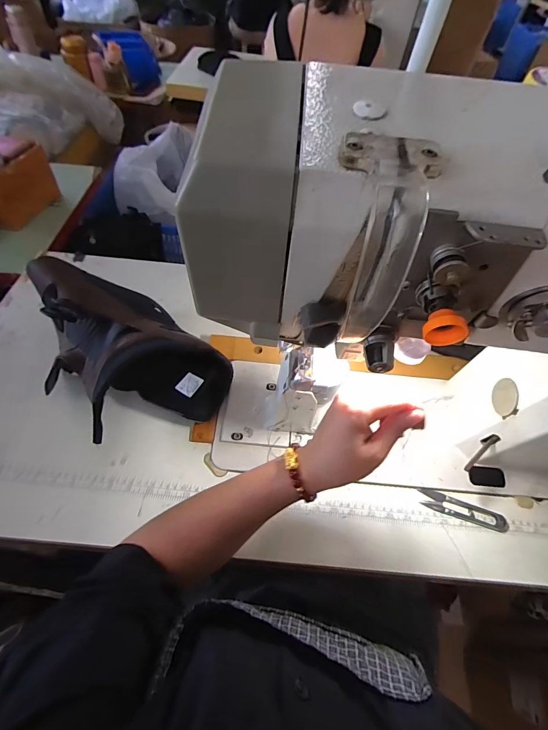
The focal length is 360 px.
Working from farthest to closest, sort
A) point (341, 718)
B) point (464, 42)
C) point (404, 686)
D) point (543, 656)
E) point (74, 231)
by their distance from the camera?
point (464, 42) → point (74, 231) → point (543, 656) → point (404, 686) → point (341, 718)

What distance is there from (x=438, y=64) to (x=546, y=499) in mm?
2227

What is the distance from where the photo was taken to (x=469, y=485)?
1.698 ft

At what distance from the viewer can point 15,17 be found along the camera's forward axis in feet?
4.584

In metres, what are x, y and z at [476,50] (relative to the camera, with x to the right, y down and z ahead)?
(1.037, -1.611, 1.830)

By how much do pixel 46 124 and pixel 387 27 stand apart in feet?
4.122

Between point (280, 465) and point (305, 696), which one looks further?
point (280, 465)

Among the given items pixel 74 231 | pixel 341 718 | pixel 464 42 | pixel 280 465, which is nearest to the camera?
pixel 341 718

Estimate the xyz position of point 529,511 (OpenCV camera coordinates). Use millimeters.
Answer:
(361, 207, 504)

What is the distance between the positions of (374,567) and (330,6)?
1.392m

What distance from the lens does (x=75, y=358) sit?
1.536ft

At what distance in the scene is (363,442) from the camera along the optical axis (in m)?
0.313

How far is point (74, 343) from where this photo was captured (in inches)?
19.45

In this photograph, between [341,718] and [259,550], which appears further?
[259,550]

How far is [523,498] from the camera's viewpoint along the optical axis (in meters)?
0.513

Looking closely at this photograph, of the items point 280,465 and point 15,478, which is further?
point 15,478

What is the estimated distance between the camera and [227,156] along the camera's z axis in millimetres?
181

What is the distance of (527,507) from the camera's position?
50.6 centimetres

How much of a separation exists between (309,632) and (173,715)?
117 millimetres

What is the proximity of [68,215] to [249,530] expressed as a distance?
99.3cm

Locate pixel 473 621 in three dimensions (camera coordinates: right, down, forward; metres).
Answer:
(0.563, 0.724, 1.009)

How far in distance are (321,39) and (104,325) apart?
1.136 meters

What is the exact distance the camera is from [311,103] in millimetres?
191
